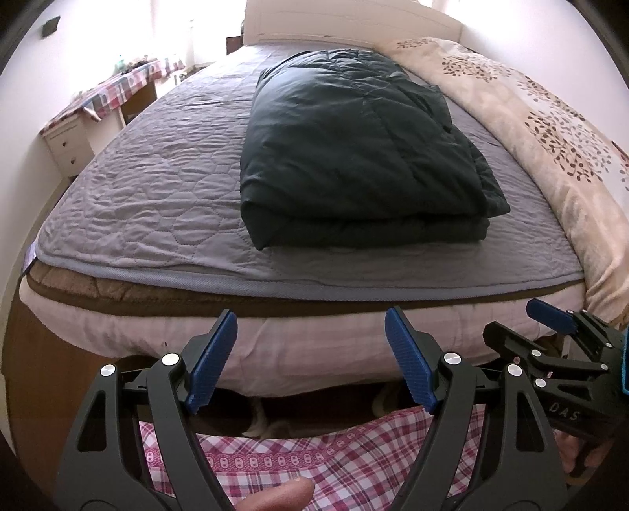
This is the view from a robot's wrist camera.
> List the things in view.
Bed, folded dark padded item, grey quilted cover, leaf-patterned bedding, white drawers, plaid cloths, gripper jaws, fingers
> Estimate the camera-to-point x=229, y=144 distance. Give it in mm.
320 mm
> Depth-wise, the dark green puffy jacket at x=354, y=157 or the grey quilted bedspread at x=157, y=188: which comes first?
the dark green puffy jacket
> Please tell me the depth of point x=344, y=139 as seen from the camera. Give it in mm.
155 mm
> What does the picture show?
A wide-angle view of a bedroom, with a folded dark green padded item on a bed and black and blue gripper jaws in the foreground.
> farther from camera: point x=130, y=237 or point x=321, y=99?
point x=130, y=237
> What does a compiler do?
Translates source code into another form, often machine code
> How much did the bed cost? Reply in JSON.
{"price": null, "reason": "can't tell from the photo"}
